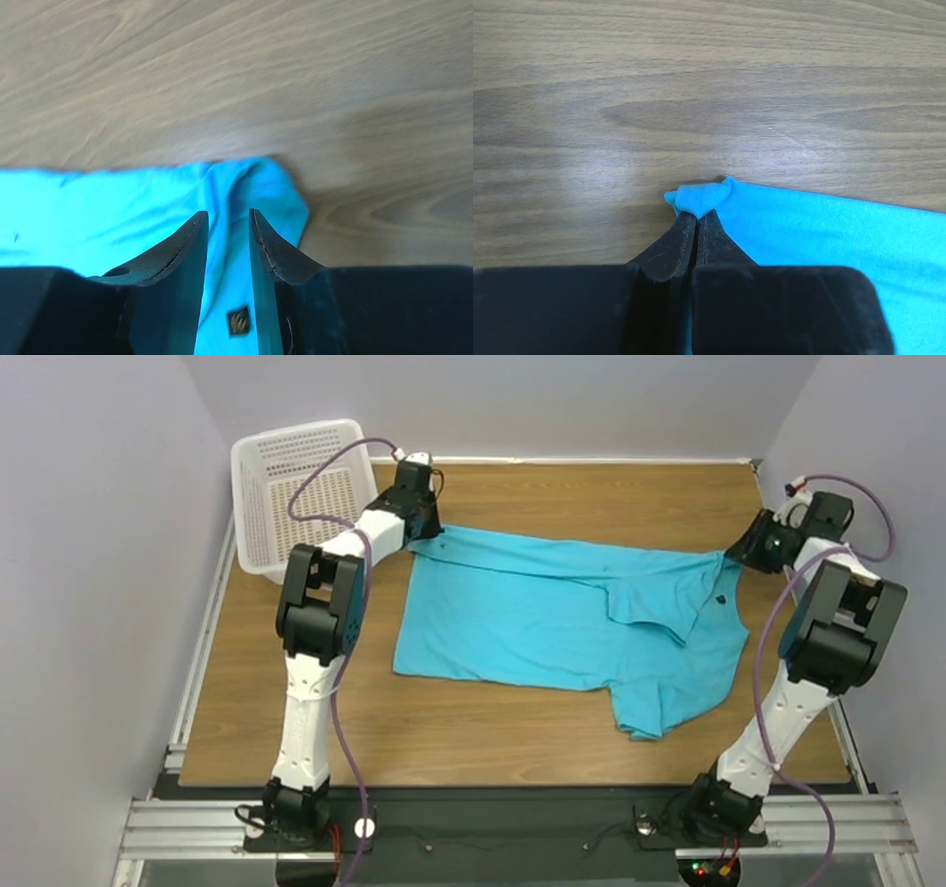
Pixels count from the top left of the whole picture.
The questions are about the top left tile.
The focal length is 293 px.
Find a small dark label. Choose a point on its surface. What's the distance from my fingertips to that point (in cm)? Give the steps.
Where the fingertips would meet: at (227, 217), depth ~ 14.9 cm
Small dark label: at (238, 322), depth ~ 19.3 cm
Forward = object depth - fingertip depth = 19.3 - 14.9 = 4.4 cm
Right of the fingertips ~ 0.5 cm
Down from the fingertips ~ 7.5 cm
Distance = sqrt(forward**2 + right**2 + down**2) = sqrt(4.4**2 + 0.5**2 + 7.5**2) = 8.7 cm
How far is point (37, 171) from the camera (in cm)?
26.6
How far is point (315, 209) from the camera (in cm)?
17.1
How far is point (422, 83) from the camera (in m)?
0.14
